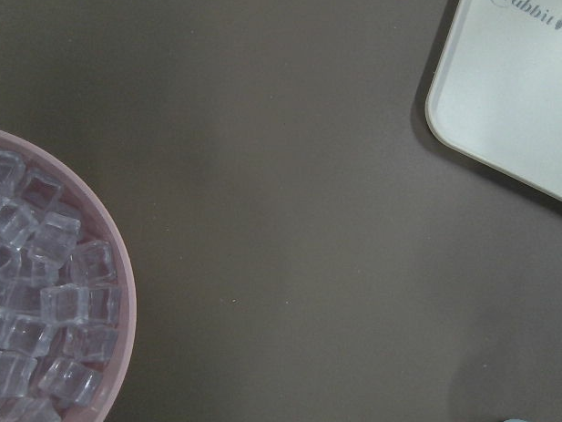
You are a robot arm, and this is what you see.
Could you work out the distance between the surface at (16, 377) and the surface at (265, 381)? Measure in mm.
167 mm
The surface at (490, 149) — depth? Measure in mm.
387 mm
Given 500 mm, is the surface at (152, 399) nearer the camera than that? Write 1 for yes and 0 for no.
1
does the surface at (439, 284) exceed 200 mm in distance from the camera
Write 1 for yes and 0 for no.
1
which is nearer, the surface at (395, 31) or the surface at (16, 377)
the surface at (16, 377)
